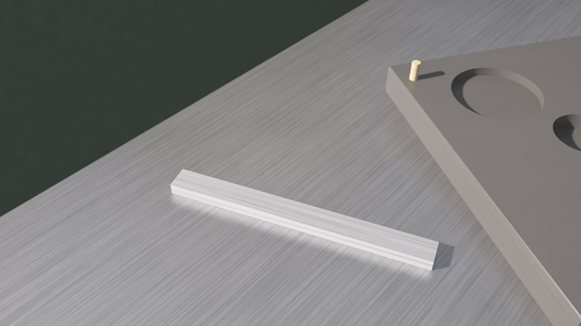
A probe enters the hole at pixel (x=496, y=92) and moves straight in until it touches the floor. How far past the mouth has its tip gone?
0.5 centimeters

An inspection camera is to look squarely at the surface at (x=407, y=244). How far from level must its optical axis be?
90 degrees

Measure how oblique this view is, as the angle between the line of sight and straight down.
48 degrees

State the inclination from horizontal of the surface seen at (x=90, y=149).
90 degrees

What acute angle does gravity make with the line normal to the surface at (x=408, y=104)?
90 degrees

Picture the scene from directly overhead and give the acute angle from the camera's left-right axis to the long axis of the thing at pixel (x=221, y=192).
21 degrees

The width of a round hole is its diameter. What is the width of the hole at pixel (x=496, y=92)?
4.9 centimeters

